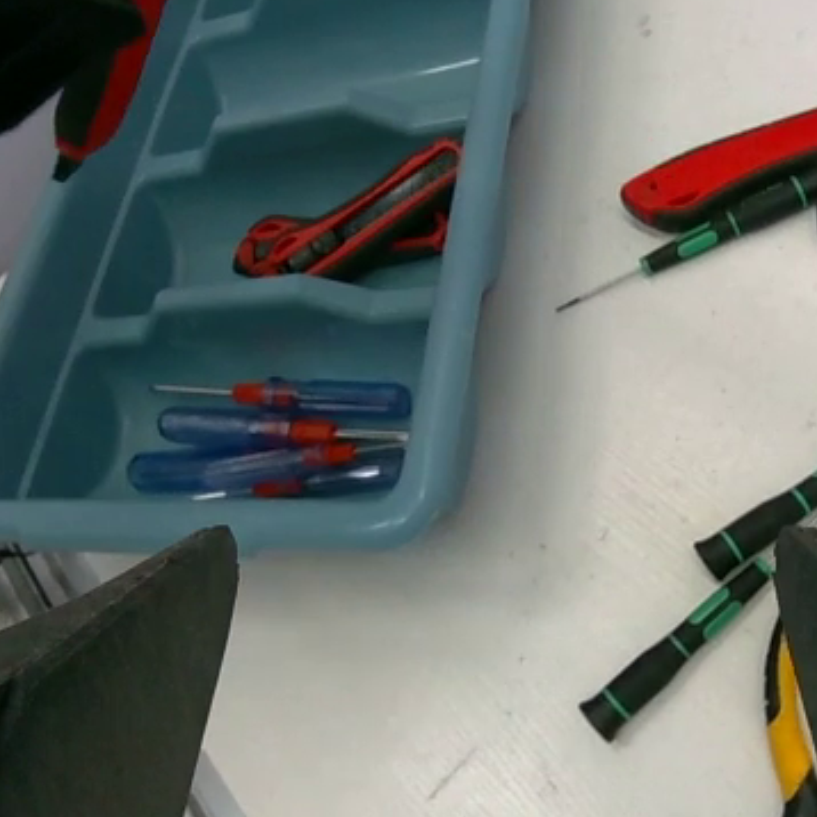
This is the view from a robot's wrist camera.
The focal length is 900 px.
Operator: If the gripper is at the image centre, which way, right or left, must it move in the image to get away from the red-handled cutter located at (x=676, y=195)?
Robot: left
Operator: If someone accidentally deleted half the image and the red-handled cutter located at (x=676, y=195) survived, which half went, right or left?
Robot: left
